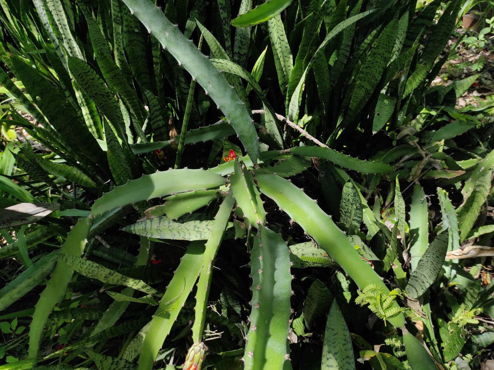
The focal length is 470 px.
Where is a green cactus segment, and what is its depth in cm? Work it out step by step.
Position in the image: (322, 232)
Endpoints: (266, 174), (404, 324)
Apparent size = √((404 - 266)² + (324 - 174)²) = 204 px
True size ≈ 37.1 cm
Depth = focal length · true size / apparent size = 470 · 37.1 / 204 = 85.5 cm
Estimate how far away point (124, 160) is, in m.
1.017
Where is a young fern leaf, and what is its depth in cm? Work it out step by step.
Position in the image: (379, 301)
Endpoints: (356, 291), (405, 312)
Apparent size = √((405 - 356)² + (312 - 291)²) = 53 px
True size ≈ 9.0 cm
Depth = focal length · true size / apparent size = 470 · 9.0 / 53 = 79.8 cm
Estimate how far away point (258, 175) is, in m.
0.943
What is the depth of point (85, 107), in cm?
115.0
